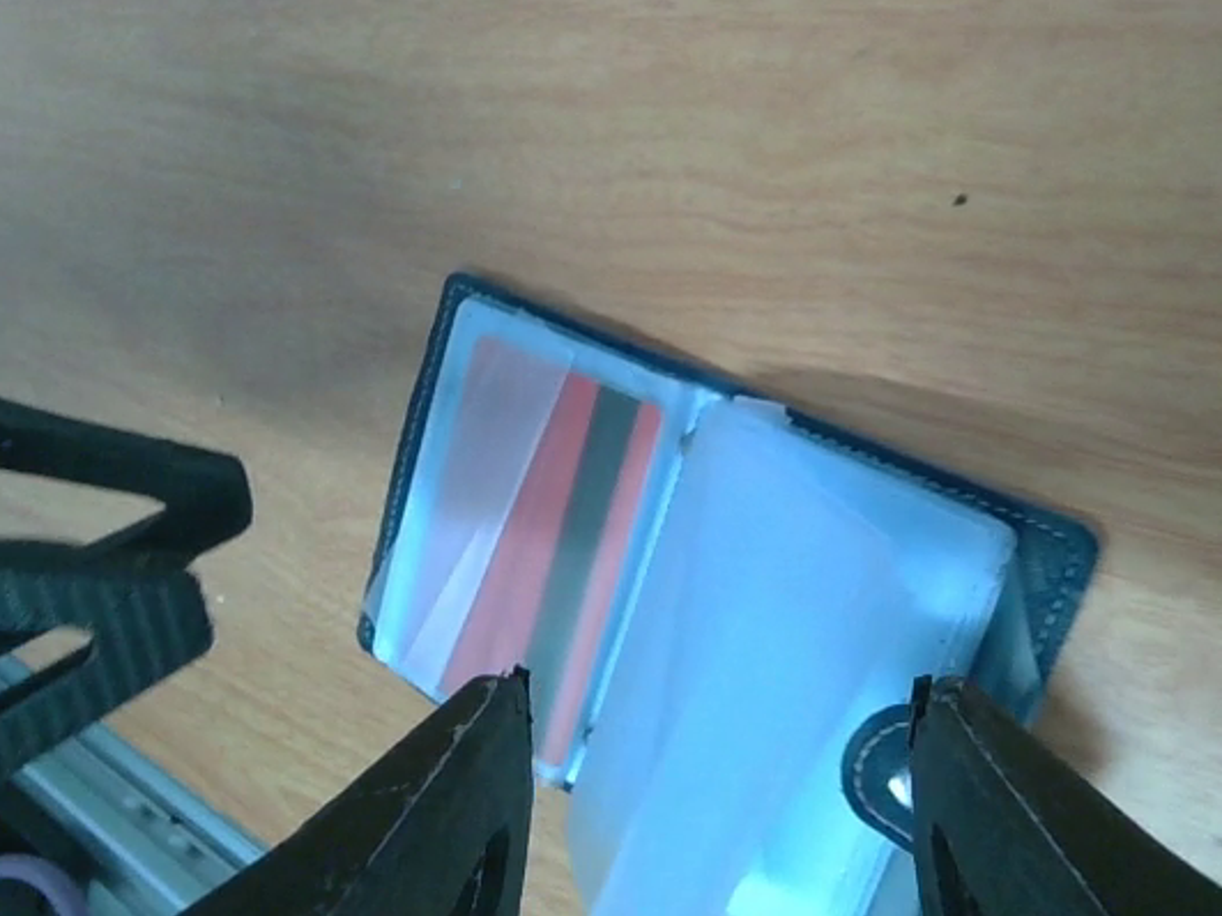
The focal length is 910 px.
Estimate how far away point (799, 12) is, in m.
0.179
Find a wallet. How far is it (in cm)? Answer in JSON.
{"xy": [723, 581], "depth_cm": 17.4}
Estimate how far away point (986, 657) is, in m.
0.155
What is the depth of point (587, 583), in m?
0.195
